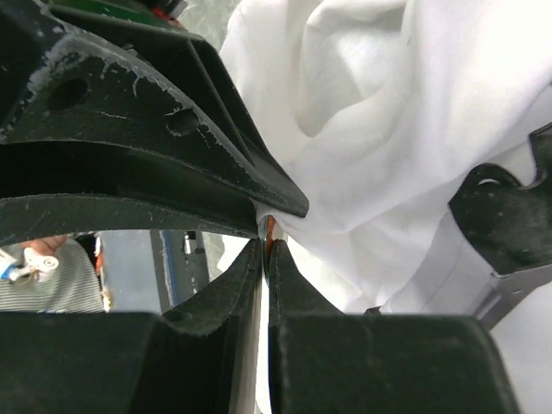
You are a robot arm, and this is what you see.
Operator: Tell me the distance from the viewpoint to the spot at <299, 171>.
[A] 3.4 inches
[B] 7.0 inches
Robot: [B]
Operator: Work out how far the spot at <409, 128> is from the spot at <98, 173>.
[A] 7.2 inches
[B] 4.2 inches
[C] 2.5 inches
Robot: [B]
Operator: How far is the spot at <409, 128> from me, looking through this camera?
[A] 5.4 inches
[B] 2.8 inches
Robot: [A]
